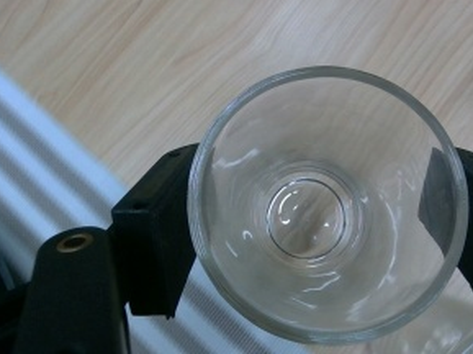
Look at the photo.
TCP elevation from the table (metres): 0.113
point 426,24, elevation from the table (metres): 0.000
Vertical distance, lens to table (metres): 0.226
